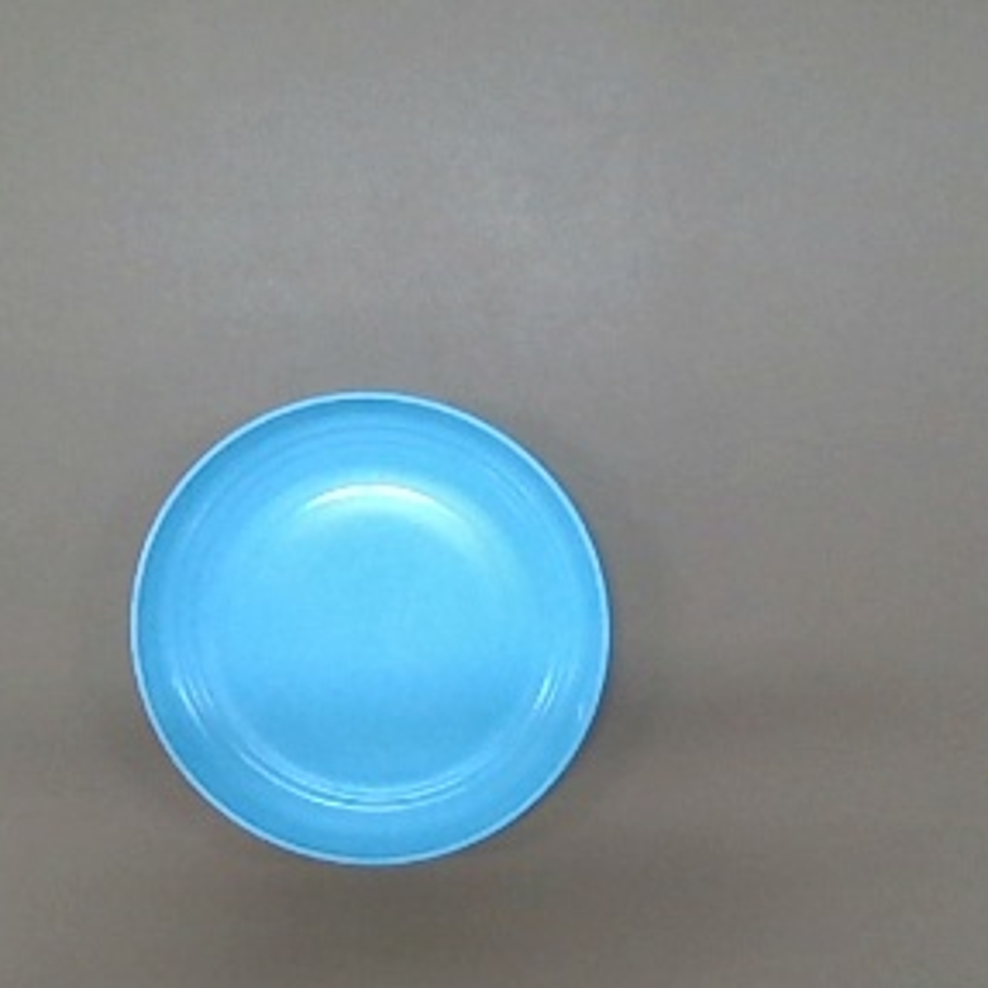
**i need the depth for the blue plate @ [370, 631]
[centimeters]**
Roughly 57.1 centimeters.

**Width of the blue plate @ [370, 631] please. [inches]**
My estimate is 7.7 inches.

